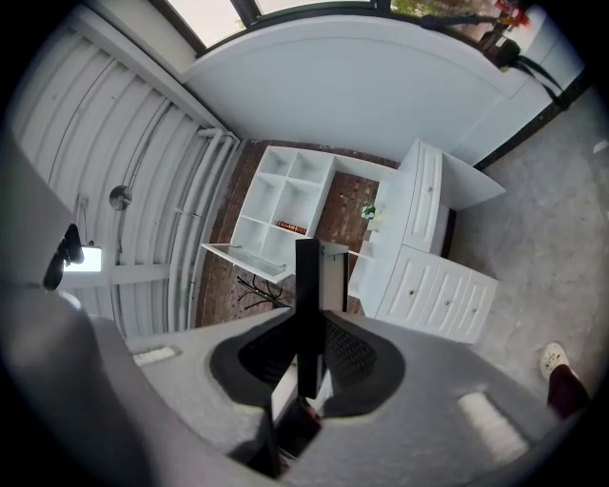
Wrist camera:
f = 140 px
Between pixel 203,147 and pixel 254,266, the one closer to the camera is pixel 254,266.
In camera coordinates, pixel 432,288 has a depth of 55.5 cm.
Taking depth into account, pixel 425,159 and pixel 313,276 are 94.5 cm apart.
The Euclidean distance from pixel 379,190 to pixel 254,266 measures 123.1 cm.
